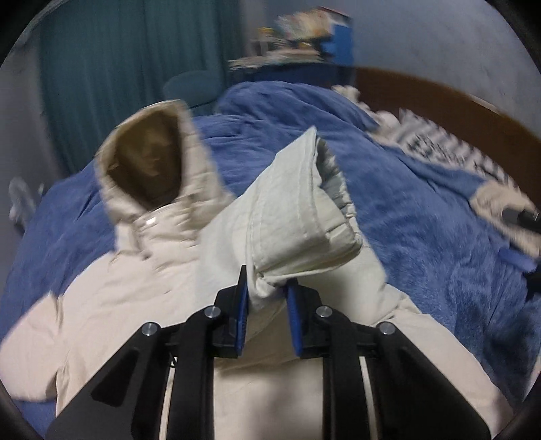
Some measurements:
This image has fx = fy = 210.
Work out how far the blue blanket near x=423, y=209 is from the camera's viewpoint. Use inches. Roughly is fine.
Approx. 12in
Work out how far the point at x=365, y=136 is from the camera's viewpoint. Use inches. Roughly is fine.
Approx. 24in
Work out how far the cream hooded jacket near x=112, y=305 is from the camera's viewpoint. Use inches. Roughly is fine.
Approx. 9in
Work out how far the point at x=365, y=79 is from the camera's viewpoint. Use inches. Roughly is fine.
Approx. 37in
